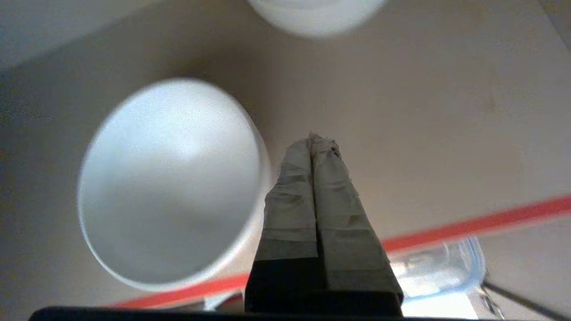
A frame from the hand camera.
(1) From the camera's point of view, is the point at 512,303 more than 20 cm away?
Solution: yes
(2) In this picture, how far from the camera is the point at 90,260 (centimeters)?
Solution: 25 cm
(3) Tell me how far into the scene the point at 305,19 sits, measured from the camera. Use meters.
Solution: 0.22 m
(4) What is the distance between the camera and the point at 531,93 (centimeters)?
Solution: 19 cm
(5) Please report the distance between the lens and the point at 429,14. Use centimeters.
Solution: 22 cm
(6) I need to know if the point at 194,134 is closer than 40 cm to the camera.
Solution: yes
